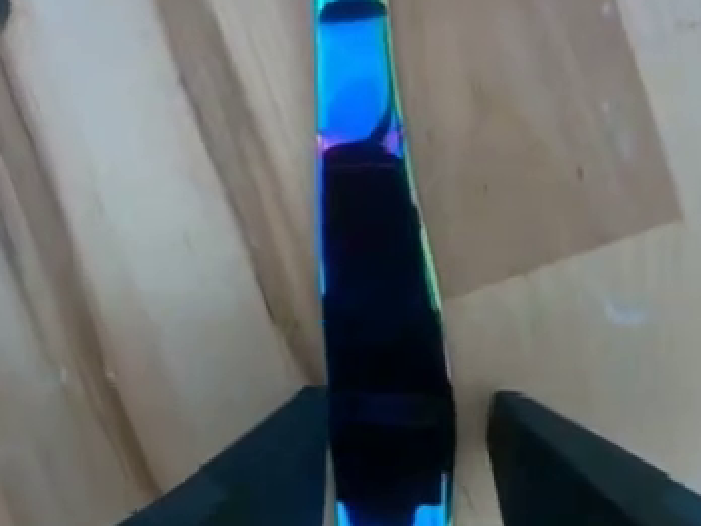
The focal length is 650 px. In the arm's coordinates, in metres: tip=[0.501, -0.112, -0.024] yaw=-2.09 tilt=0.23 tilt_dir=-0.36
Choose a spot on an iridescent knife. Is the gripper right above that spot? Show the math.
Iridescent knife: at (381, 305)
Going straight down, the gripper lands at: (396, 416)
Gap right in the image ≈ -0.003 m
Gap up in the image ≈ 0.022 m
Image right, in the arm's axes = (cos(yaw), sin(yaw)) = (cos(-2.09), sin(-2.09)) = (-0.496, -0.868)
Image up, in the arm's axes = (-sin(yaw), cos(yaw)) = (0.868, -0.496)
Move = gap right · image right + gap up · image up = -0.003 · (-0.496, -0.868) + 0.022 · (0.868, -0.496) = (0.021, -0.008) m
Goal = tip + move = (0.501, -0.112) + (0.021, -0.008) = (0.522, -0.120) m
Length of the move = √(0.021² + (-0.008)²) = 0.022 m
Lined up (within 0.02 m)? 0.022 ≥ 0.02, so no
